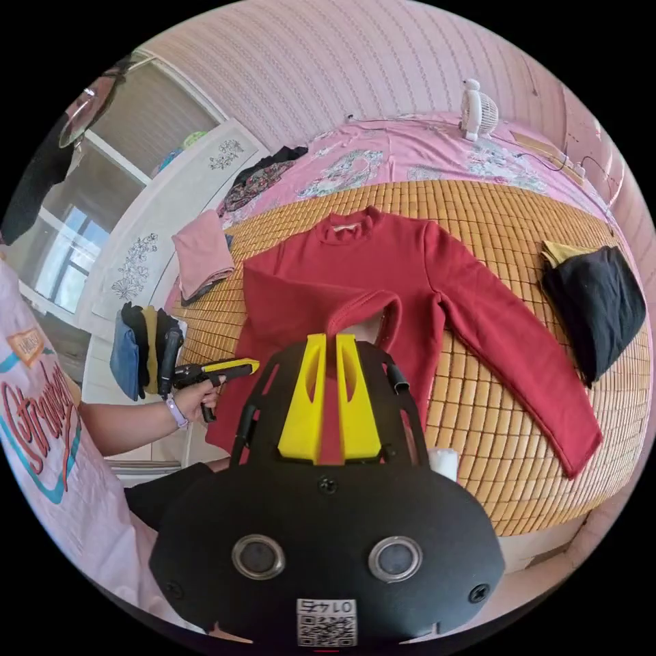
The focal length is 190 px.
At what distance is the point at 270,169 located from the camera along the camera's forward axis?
31.92 inches

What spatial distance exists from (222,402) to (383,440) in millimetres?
512

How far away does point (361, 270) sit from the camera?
0.397 meters

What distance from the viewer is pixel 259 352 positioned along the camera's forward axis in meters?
0.413

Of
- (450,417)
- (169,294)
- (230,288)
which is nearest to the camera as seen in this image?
(450,417)

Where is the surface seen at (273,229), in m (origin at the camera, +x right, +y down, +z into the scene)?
(-0.202, -0.378, 0.614)

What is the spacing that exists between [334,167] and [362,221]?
0.457m

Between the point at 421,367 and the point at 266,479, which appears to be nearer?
the point at 266,479

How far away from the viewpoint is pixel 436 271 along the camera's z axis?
1.074 ft

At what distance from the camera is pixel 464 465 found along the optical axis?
21.3cm

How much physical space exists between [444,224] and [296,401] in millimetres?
478

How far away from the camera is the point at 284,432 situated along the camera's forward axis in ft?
0.209

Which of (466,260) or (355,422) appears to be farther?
(466,260)

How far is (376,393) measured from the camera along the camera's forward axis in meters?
0.079

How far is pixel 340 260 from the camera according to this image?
0.430 meters

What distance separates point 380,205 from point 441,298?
1.071ft

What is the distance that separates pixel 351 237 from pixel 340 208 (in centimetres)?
15.6

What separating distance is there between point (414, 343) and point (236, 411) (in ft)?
1.399

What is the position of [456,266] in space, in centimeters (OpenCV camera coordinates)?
(24.7, -13.3, 31.3)

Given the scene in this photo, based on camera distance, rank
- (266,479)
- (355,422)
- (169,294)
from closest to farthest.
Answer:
1. (266,479)
2. (355,422)
3. (169,294)

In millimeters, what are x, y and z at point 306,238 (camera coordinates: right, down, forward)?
(-65, -267, 491)

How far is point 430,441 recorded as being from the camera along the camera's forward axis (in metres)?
0.249

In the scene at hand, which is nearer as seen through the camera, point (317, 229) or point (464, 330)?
point (464, 330)
